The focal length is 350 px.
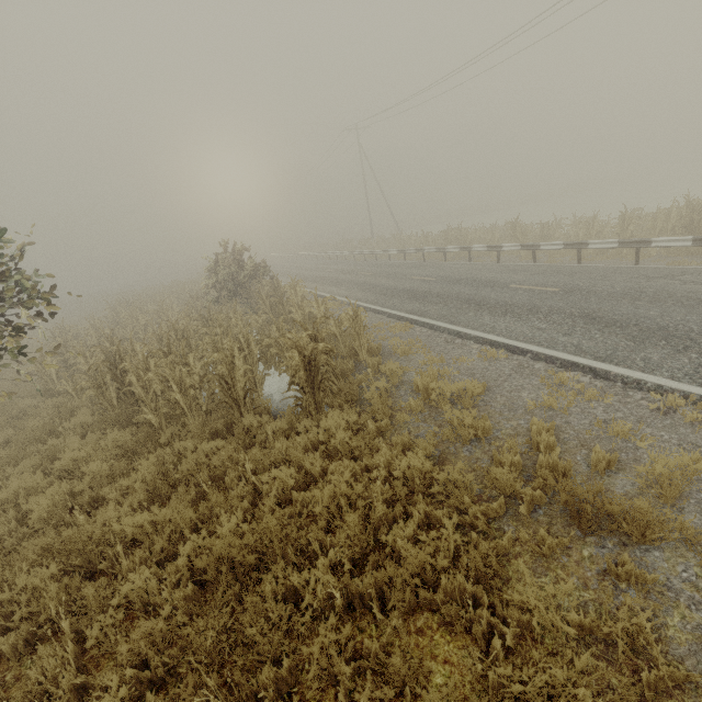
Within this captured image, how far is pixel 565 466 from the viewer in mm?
4188

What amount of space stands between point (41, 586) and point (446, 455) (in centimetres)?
521

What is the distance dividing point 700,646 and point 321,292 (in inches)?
699

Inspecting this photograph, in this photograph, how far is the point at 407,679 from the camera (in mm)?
2760

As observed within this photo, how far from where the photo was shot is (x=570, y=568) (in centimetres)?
339

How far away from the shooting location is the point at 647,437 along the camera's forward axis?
4.57m

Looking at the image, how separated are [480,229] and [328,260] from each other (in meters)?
17.4

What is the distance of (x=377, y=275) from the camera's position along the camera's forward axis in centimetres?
1961

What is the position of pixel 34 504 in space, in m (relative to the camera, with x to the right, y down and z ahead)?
(-4.72, 2.28, 5.23)

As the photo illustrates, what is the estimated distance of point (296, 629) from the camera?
342 cm

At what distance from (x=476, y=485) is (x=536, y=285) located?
9272mm

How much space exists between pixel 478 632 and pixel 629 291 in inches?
379

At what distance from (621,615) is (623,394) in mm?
3964

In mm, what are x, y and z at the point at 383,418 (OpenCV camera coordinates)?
(597, 1245, 6480)

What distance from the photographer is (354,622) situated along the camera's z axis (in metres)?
3.44

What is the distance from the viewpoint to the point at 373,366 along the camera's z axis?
8414 mm

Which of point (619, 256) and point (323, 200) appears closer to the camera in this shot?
point (619, 256)

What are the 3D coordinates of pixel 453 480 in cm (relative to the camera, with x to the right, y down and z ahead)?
(126, 160, 433)

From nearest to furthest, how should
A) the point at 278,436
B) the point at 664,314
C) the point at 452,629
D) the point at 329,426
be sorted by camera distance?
the point at 452,629 → the point at 329,426 → the point at 278,436 → the point at 664,314

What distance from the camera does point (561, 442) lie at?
4906 mm

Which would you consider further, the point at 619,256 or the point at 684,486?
the point at 619,256

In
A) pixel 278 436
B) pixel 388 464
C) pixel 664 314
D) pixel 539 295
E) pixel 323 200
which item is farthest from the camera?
pixel 323 200

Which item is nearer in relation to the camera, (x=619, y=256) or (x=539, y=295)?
(x=539, y=295)
